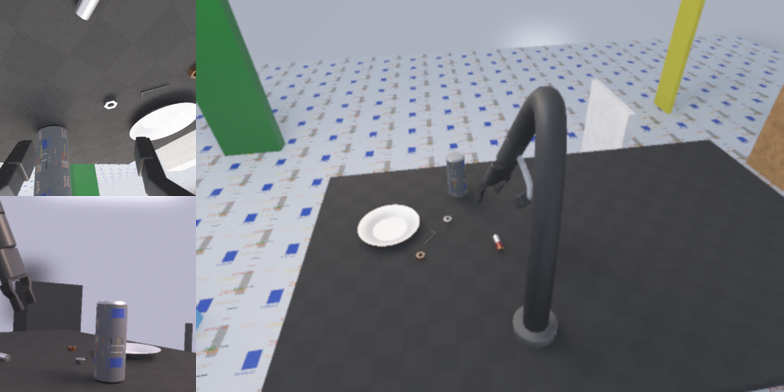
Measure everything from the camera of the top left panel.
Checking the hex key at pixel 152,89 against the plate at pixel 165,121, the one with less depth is the hex key.
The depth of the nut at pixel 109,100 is 25.4 cm.
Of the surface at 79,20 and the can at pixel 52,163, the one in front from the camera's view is the surface at 79,20.
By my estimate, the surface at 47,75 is 20.2 cm from the camera.
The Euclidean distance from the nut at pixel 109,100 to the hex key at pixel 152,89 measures 7.6 cm.
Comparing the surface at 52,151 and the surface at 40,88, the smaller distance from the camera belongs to the surface at 40,88.
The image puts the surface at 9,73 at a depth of 19.1 cm.
